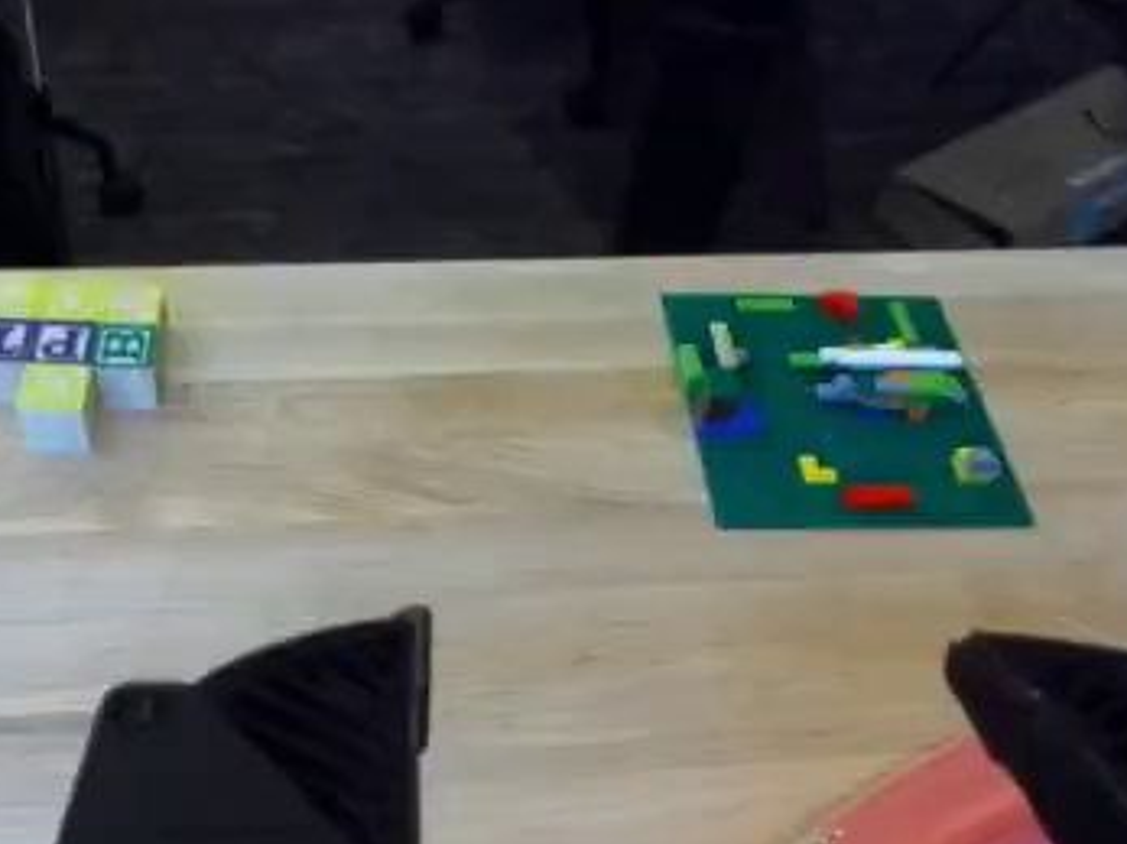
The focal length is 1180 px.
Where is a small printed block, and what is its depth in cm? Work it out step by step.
Pixel: (56, 394)
Opposite edges: (55, 365), (55, 452)
Size in pixels = 452 - 365 = 87 px
True size ≈ 4.1 cm
Distance from the camera = focal length × true size / size in pixels = 1180 × 4.1 / 87 = 55.6 cm
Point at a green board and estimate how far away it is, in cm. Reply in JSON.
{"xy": [878, 446], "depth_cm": 60.0}
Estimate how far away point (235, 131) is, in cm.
214.0
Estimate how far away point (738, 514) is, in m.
0.57
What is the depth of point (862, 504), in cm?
57.6
